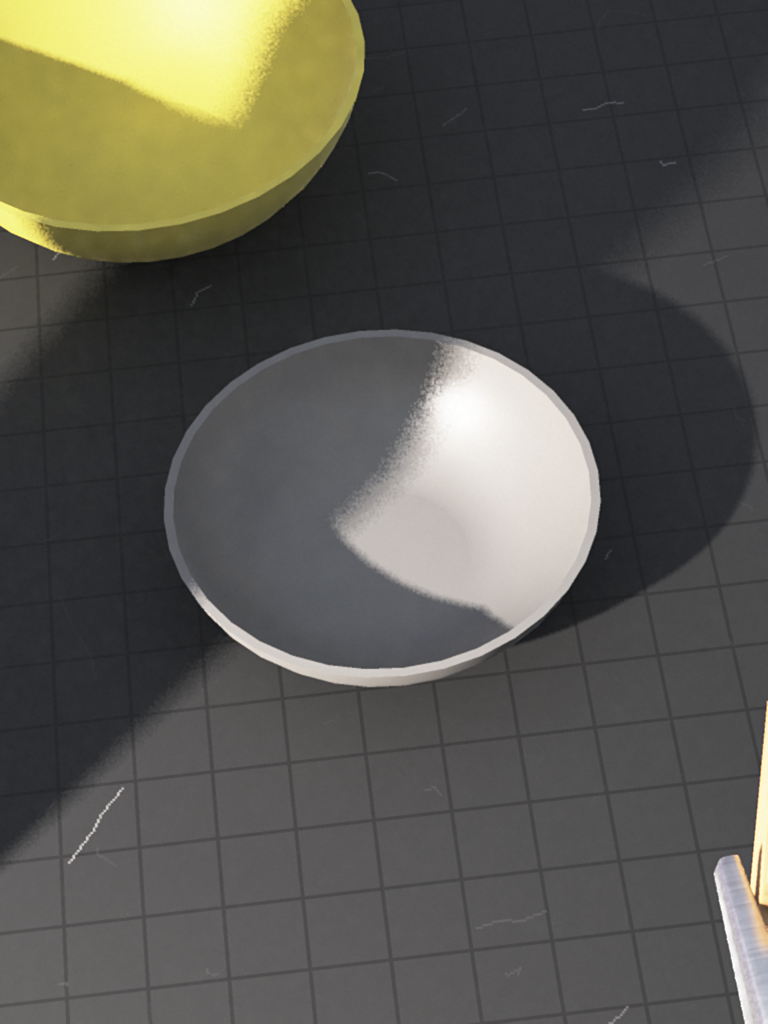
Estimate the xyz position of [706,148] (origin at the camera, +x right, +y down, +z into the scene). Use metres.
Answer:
(0.120, -0.136, 1.009)

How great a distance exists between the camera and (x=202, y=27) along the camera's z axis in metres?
1.03

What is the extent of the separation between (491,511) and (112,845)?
172mm

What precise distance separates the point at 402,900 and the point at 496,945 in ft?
0.11

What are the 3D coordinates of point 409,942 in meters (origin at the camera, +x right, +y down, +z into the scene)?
(0.008, 0.130, 0.815)

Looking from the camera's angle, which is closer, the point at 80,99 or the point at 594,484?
the point at 594,484

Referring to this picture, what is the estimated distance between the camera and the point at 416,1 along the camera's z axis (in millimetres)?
1064

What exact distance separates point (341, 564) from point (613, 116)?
0.759ft

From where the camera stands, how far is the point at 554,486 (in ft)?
2.92

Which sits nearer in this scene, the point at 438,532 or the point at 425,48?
the point at 438,532

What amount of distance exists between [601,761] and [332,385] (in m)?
0.16

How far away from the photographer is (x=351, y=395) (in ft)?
3.01

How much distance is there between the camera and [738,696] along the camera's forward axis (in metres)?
0.86

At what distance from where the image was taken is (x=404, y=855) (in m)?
0.83

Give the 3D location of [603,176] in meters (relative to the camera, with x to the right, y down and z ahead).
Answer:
(0.081, -0.124, 1.003)

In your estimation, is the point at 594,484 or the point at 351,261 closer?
the point at 594,484

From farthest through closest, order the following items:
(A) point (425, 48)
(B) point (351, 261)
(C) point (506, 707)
(A) point (425, 48) → (B) point (351, 261) → (C) point (506, 707)

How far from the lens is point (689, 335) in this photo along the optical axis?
3.131ft

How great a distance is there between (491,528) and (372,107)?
0.684 feet

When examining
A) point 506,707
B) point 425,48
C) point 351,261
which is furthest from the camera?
point 425,48

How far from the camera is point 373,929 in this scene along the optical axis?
2.684 feet

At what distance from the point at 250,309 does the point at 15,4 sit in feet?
0.51

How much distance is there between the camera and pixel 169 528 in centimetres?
86.5
